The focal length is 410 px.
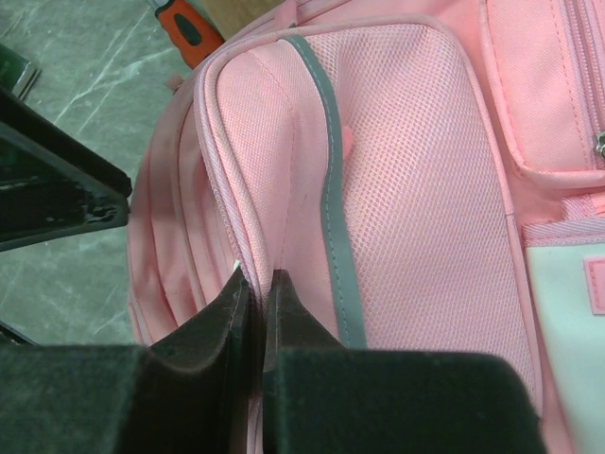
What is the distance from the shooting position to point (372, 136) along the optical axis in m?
0.176

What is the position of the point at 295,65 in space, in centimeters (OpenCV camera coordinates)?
(-0.3, -6.4, 16.2)

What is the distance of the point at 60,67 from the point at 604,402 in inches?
18.96

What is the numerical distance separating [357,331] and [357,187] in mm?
58

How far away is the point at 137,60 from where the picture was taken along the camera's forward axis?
37.1 centimetres

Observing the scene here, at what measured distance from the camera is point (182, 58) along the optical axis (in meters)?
0.361

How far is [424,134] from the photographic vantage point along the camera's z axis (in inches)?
7.00

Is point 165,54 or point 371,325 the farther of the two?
point 165,54

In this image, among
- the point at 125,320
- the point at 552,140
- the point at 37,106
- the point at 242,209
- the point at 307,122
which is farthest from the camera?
the point at 37,106

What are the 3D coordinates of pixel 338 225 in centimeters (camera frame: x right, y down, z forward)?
(1.4, -0.1, 16.6)

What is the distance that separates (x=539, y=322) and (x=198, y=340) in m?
0.163

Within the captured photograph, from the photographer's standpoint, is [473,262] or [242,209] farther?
[473,262]

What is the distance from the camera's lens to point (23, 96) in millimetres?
393

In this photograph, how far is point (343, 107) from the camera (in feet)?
0.568

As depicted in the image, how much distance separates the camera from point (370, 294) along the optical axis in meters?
0.167

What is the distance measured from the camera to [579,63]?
0.558 feet

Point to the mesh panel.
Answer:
(429, 179)

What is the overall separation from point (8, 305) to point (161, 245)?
23.7cm
